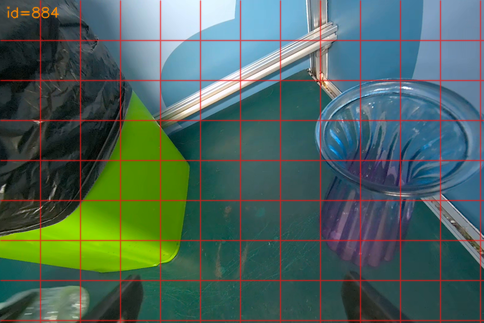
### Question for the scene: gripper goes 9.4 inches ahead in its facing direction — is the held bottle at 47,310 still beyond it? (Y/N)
N

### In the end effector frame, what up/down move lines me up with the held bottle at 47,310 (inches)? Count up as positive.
-10.6

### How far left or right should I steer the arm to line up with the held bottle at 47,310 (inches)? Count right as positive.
-12.4

